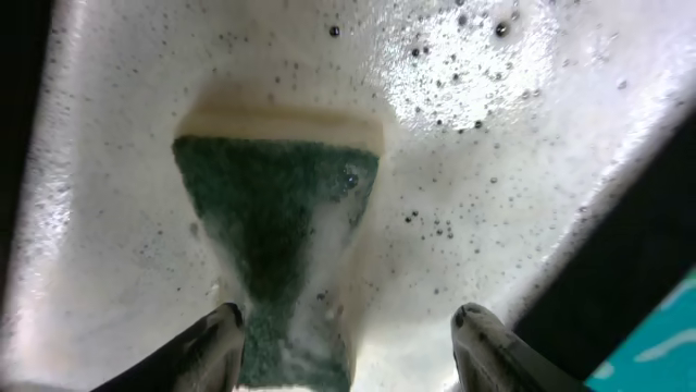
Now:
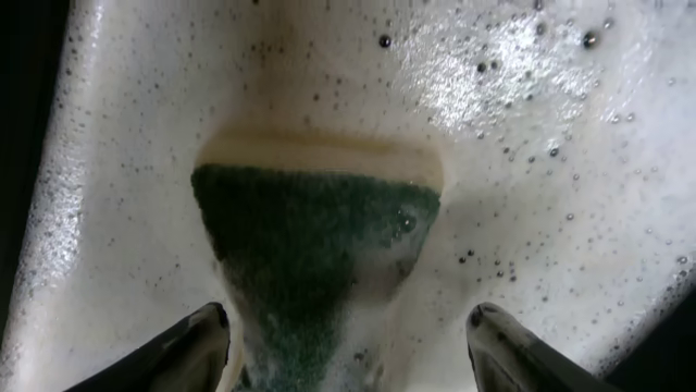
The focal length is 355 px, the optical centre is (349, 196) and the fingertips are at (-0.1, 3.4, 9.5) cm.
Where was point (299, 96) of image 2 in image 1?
[263, 78]
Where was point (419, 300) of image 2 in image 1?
[373, 252]
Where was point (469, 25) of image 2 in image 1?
[404, 17]
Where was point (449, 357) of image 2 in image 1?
[403, 306]
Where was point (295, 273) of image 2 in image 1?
[262, 225]
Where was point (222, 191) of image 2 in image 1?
[198, 157]
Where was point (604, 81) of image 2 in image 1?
[514, 63]
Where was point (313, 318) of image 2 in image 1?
[280, 262]
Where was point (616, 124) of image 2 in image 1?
[525, 99]
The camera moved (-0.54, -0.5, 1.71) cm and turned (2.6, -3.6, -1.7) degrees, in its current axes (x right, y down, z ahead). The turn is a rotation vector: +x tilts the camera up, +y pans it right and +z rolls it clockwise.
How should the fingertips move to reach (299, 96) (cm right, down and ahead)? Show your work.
Match in image 1: (263, 78)
Lens distortion: small
Corrected for the turn = (263, 78) rotated by (-2.6, 3.6, 1.7) degrees = (291, 95)
Shift in x = 291 - 299 = -8 px, too small to triangulate
Estimated depth ≈ 8.8 cm
Right of the camera = (x - centre x) · depth / focal length = (299 - 349) · 8.8 / 355 = -1.2 cm
Down from the camera = (y - centre y) · depth / focal length = (96 - 196) · 8.8 / 355 = -2.5 cm
Offset = (right, down, depth) - fingertips = (-1.2, -2.5, 8.8) - (-0.1, 3.4, 9.5) = (-1.1, -5.9, -0.7) cm
Between the fingers? no
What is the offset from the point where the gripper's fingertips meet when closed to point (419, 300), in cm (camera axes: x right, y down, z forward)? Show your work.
Match in image 1: (373, 252)
Lens distortion: small
Corrected for the turn = (373, 252) rotated by (-2.6, 3.6, 1.7) degrees = (394, 270)
Shift in y = 270 - 300 = -30 px
Pixels from centre = 270 - 196 = 74 px
Depth = (focal length · move down - pixels from centre · move ahead) / shift = (355 · (-0.5) - 74 · 1.71) / (-30) = (-177.5 - 126.54) / (-30) = -304.04 / (-30) = 10.1 cm
Right of the camera = (x - centre x) · depth / focal length = (419 - 349) · 10.1 / 355 = 2.0 cm
Down from the camera = (y - centre y) · depth / focal length = (300 - 196) · 10.1 / 355 = 3.0 cm
Offset = (right, down, depth) - fingertips = (2.0, 3.0, 10.1) - (-0.1, 3.4, 9.5) = (2.1, -0.4, 0.6) cm
Between the fingers? maybe
